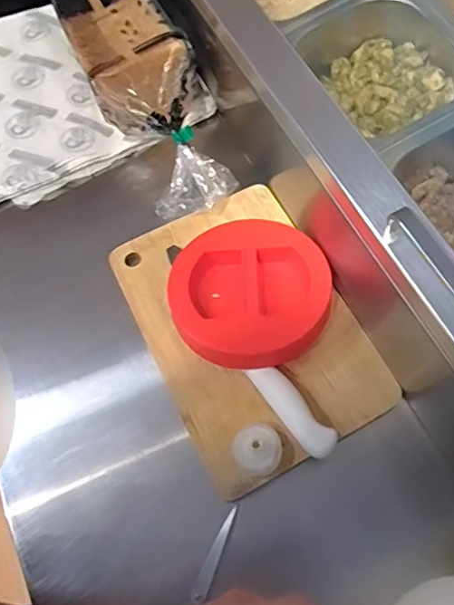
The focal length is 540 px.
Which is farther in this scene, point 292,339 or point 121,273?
point 121,273

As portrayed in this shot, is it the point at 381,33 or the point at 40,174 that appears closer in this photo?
the point at 381,33

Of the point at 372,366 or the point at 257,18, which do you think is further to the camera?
the point at 257,18

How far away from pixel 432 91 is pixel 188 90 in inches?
11.04

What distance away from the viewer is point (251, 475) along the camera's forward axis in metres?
0.50

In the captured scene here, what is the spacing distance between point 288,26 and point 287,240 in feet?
0.72

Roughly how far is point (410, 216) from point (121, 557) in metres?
0.38

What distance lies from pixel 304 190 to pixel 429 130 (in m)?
0.19

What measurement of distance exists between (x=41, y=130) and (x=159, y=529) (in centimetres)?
49.1

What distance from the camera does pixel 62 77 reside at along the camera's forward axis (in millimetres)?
731

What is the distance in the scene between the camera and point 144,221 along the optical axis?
0.66 meters

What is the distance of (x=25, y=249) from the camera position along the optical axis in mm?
639

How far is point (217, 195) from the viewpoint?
61.0 cm

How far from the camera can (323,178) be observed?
60.1 centimetres

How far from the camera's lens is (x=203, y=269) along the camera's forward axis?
560 millimetres

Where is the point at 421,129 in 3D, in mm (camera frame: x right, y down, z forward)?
(173, -154, 458)

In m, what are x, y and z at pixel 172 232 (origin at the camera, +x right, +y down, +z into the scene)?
(-0.059, -0.080, 0.614)

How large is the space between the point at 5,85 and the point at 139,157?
20.7 centimetres

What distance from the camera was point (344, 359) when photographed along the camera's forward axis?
53.5cm

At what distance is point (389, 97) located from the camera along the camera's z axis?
53.5cm

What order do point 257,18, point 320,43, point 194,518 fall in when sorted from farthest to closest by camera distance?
point 257,18
point 320,43
point 194,518

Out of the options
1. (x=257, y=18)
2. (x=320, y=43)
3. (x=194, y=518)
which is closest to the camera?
(x=194, y=518)

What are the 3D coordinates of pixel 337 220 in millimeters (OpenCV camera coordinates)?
(120, -89, 572)
